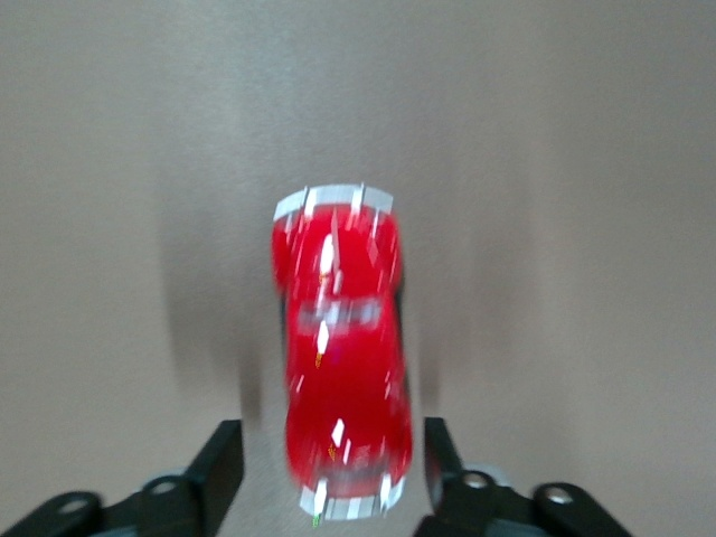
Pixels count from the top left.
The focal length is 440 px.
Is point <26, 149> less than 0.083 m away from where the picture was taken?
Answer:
No
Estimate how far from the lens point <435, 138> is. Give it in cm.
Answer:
16.8 cm
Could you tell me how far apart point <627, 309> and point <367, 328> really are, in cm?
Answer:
10.9 cm
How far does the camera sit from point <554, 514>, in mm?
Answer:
96 mm
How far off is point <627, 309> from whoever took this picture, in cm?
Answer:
17.2 cm
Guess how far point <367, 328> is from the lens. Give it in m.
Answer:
0.140 m
